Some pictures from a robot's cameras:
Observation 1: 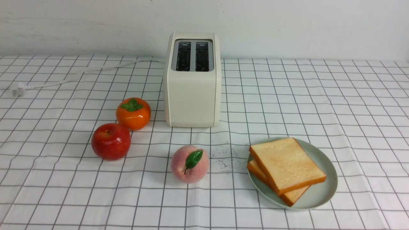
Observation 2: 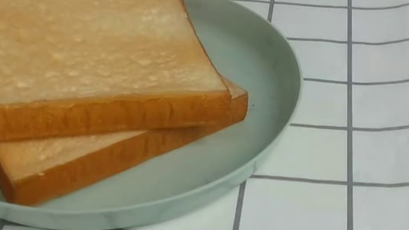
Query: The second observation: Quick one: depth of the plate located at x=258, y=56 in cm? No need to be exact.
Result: 37
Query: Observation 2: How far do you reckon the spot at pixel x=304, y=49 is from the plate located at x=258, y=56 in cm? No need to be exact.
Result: 3
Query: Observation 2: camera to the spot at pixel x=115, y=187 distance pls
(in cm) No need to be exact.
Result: 30
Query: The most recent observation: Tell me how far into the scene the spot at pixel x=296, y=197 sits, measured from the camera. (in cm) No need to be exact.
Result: 30
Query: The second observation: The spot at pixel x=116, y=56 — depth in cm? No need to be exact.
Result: 32
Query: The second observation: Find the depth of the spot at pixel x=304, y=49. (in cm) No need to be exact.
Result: 39
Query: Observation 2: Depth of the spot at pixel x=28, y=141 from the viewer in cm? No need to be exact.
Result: 29
